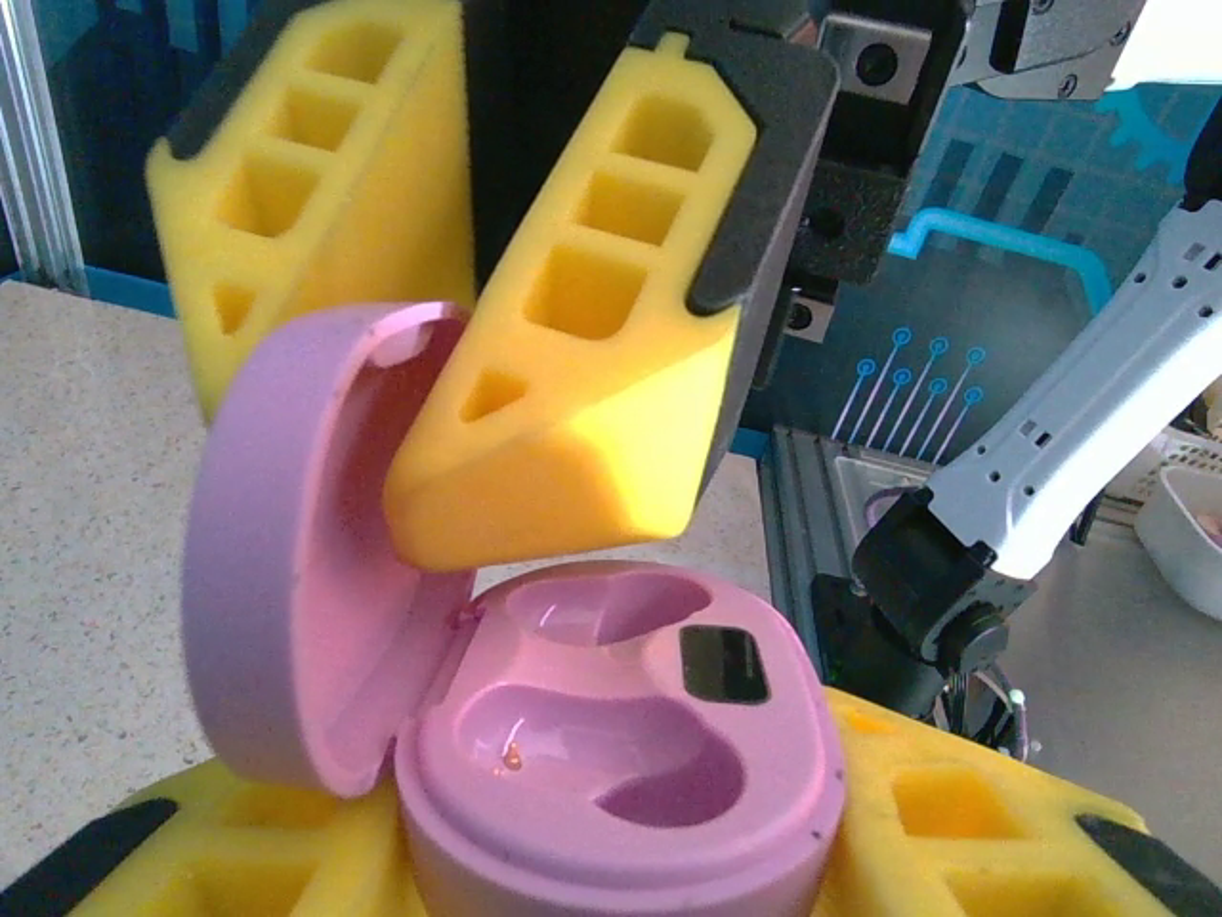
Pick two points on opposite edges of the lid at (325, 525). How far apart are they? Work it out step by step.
Actual size ≈ 3.6 cm
Opposite edges: (318, 313), (334, 791)
Apparent size = √((334 - 318)² + (791 - 313)²) = 478 px
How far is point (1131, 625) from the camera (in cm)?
63.5
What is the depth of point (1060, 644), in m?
0.60
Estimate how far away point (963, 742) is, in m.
0.07
